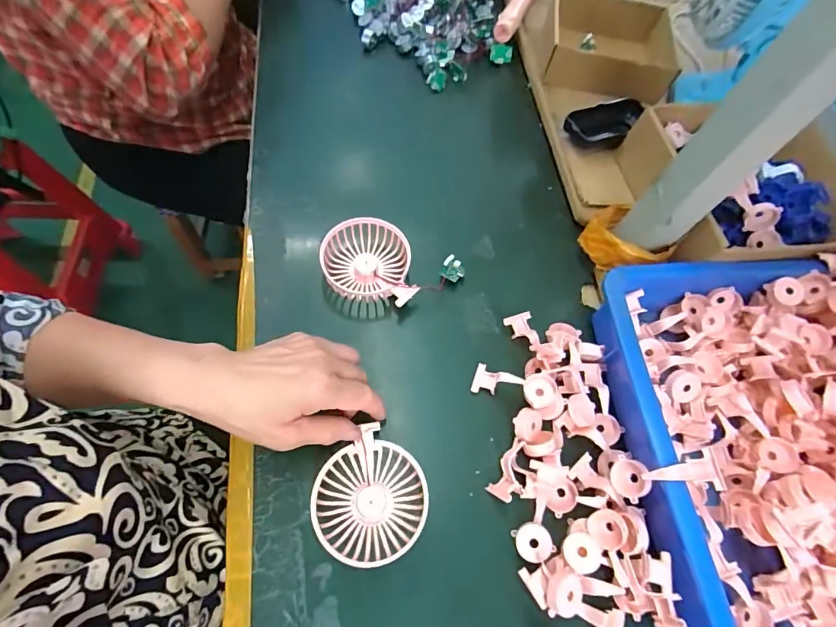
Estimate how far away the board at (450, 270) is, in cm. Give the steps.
Edges: (452, 254), (452, 283)
Actual size ≈ 3.2 cm
Size in pixels = 283 - 254 = 29 px
Focal length ≈ 430 px
Depth = focal length · actual size / size in pixels = 430 · 3.2 / 29 = 47.4 cm
